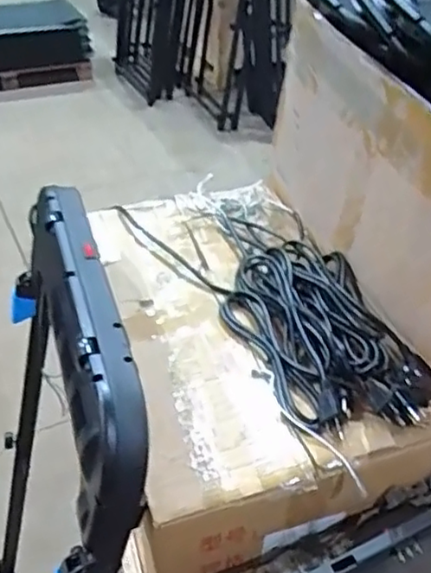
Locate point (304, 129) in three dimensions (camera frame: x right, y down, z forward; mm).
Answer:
(128, -225, 928)

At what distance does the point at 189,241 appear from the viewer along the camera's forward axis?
97.4 cm

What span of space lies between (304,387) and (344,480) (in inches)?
4.50

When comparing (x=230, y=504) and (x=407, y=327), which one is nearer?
(x=230, y=504)

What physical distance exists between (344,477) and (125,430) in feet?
0.794

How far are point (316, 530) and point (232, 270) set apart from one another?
14.42 inches

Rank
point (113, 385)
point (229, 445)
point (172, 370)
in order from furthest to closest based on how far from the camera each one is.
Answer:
point (172, 370), point (229, 445), point (113, 385)

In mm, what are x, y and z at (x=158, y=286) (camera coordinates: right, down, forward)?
(-77, 1, 876)

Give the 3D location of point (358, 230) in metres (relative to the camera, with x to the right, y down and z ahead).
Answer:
(0.188, -0.073, 0.834)

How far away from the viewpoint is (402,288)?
29.22 inches

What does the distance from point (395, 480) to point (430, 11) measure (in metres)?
0.521

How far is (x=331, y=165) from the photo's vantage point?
88.7 centimetres

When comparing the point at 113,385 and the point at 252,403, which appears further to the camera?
the point at 252,403

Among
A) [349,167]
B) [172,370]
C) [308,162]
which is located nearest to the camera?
[172,370]

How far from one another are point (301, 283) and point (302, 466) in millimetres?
273

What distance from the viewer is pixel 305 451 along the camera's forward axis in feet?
2.186

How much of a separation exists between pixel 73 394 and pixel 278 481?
0.224m

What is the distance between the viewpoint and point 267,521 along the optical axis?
66.3 cm

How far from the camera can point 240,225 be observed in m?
0.978

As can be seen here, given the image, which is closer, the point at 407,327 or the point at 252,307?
the point at 407,327

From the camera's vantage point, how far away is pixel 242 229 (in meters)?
0.976

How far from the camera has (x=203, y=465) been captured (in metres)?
0.656

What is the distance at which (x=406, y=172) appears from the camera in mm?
701
